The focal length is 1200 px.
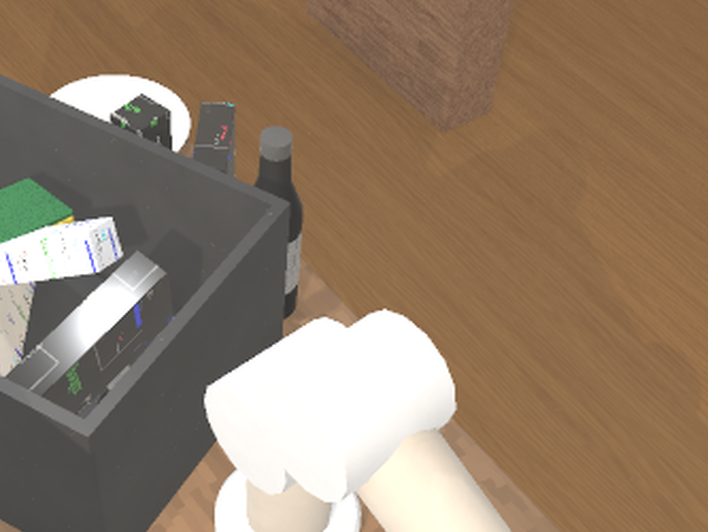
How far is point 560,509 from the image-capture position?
2.197m

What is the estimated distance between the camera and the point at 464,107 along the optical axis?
2.881 metres

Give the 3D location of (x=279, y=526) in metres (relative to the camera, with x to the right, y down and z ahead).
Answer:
(-0.064, 0.224, 1.018)

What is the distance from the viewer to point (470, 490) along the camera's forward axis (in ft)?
2.884

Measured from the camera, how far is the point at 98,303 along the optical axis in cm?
101.3

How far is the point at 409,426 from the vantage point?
2.784 ft

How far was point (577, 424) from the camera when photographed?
2335mm

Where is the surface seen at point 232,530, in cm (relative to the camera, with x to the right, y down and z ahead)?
(-10.7, 23.5, 105.0)

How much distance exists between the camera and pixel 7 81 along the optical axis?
3.791 feet

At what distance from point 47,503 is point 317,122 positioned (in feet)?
6.478

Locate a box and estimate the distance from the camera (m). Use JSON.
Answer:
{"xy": [98, 337], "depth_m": 0.998}

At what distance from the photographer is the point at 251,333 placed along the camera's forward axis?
3.682ft
